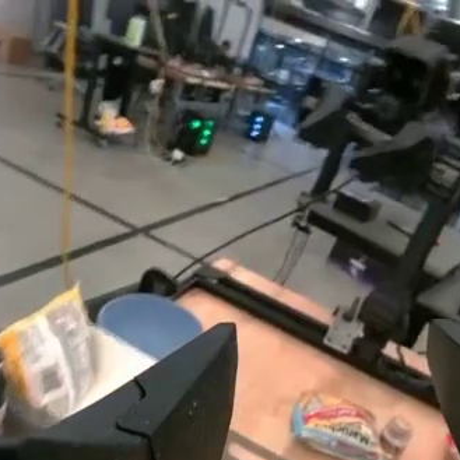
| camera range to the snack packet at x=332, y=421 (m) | 0.648 |
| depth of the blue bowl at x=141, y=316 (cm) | 68.5 |
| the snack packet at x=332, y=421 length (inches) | 4.9 |
